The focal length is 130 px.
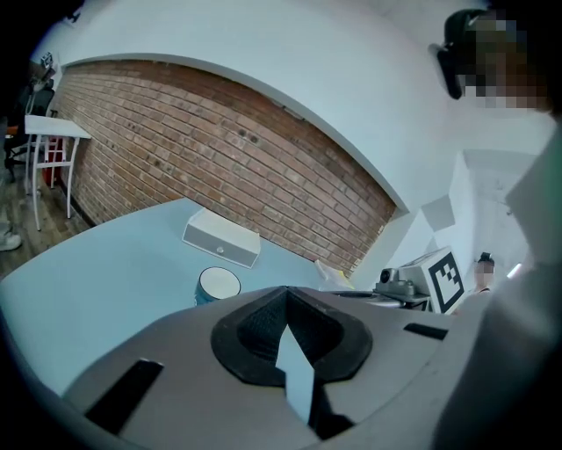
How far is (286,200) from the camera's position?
2.319ft

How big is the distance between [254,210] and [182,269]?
18.65 inches

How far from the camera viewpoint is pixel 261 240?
2.294ft

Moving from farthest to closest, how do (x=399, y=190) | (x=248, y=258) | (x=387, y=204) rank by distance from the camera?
1. (x=387, y=204)
2. (x=399, y=190)
3. (x=248, y=258)

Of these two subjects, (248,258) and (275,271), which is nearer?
(248,258)

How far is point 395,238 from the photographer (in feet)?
2.438

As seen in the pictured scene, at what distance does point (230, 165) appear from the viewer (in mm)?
614

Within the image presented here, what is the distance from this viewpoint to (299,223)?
75.4cm

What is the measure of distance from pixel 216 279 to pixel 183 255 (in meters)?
0.185

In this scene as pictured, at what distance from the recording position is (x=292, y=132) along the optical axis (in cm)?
60.5

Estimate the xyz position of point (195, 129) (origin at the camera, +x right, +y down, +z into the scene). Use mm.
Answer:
(-460, -490, 526)

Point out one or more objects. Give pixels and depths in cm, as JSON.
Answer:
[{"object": "cup", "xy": [219, 284], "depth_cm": 20.6}]

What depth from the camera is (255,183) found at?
2.157 feet

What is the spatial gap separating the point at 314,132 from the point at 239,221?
25.10 inches

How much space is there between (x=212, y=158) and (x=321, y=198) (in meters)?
0.628

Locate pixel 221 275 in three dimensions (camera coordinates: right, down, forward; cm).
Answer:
(-11.6, 9.7, 22.5)

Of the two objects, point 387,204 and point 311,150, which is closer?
point 311,150

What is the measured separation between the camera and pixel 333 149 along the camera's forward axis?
0.658 metres
